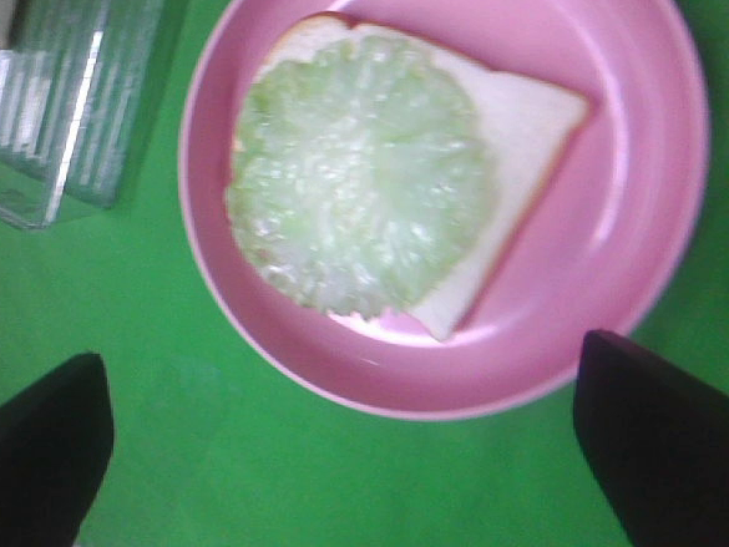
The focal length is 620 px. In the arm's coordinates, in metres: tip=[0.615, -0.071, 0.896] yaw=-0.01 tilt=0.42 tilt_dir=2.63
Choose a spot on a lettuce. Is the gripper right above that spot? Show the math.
Lettuce: at (363, 192)
Where the gripper would land: (446, 252)
Gap right in the picture ≈ -0.034 m
Gap up in the picture ≈ 0.023 m
Picture right, in the arm's axes = (cos(yaw), sin(yaw)) = (cos(-0.01), sin(-0.01)) = (1.000, -0.010)
Picture up, in the arm's axes = (-sin(yaw), cos(yaw)) = (0.010, 1.000)
Move = gap right × picture right + gap up × picture up = -0.034 × (1.000, -0.010) + 0.023 × (0.010, 1.000) = (-0.034, 0.023) m
Target = tip + move = (0.615, -0.071) + (-0.034, 0.023) = (0.581, -0.048) m
Length of the move = √((-0.034)² + 0.023²) = 0.041 m
Lined up (within 0.02 m)? 0.041 ≥ 0.02, so no
